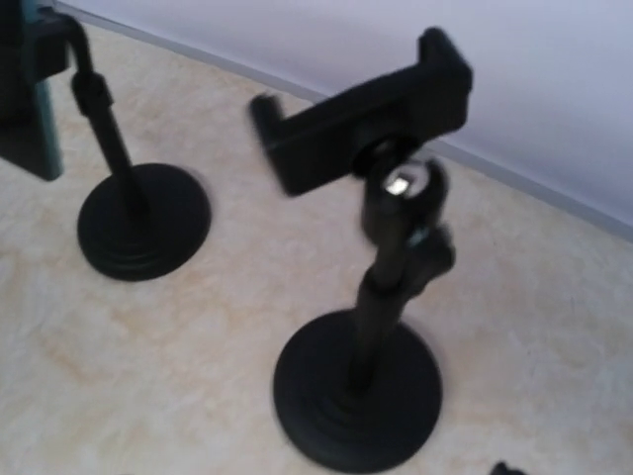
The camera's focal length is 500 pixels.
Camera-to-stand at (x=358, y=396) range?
I'd say 12.3 inches.
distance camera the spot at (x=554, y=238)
I'd estimate 15.8 inches.
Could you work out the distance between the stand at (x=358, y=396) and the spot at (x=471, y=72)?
They're about 8.7 inches apart.
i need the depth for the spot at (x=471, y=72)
Estimated at 6.1 inches.
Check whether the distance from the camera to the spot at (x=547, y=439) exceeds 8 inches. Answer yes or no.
yes
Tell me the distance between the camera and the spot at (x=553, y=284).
Roughly 14.8 inches from the viewpoint.
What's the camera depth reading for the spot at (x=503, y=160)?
Maybe 18.3 inches.
